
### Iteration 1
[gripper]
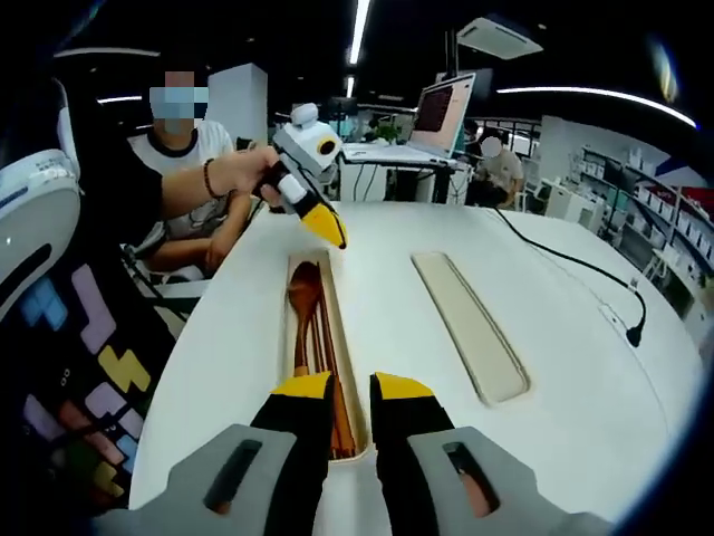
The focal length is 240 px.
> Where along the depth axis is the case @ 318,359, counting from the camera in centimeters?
~18.2cm
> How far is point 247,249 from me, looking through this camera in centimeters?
~34.0cm
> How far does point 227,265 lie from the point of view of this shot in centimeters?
~30.1cm

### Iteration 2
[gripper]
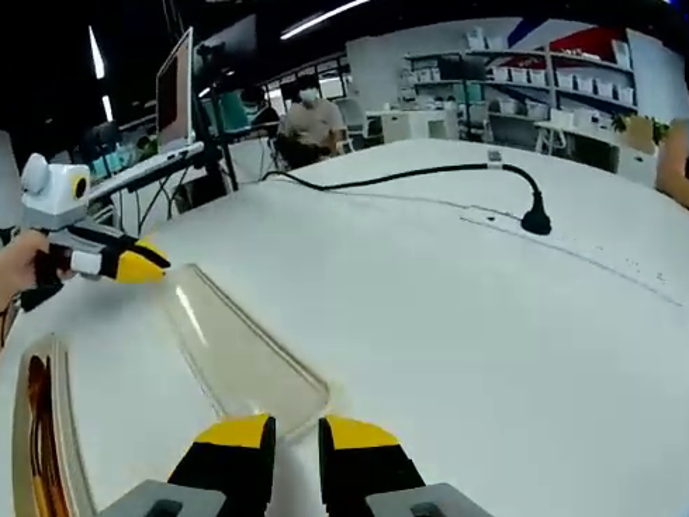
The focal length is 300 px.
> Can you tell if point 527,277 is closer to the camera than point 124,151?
Yes
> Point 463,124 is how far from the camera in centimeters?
~357.8cm
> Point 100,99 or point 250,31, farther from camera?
Point 100,99
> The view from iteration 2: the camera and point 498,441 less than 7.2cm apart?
No

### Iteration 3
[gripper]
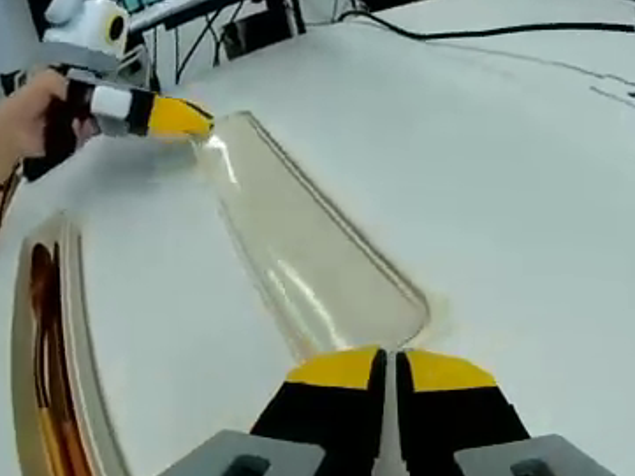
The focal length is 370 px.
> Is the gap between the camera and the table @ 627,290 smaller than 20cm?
Yes
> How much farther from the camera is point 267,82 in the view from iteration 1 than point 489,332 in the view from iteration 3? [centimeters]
336.7cm
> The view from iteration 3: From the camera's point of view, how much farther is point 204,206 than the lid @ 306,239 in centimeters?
~4.7cm
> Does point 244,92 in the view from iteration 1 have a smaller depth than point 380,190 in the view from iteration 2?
No
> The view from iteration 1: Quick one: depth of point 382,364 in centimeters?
~18.1cm
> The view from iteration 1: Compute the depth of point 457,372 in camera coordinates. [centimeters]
~17.0cm
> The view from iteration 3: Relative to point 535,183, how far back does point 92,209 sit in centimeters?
~10.5cm
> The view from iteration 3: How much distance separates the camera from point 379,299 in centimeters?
~15.5cm
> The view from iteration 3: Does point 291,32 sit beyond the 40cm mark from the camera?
Yes
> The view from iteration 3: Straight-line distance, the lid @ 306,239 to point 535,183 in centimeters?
~12.8cm
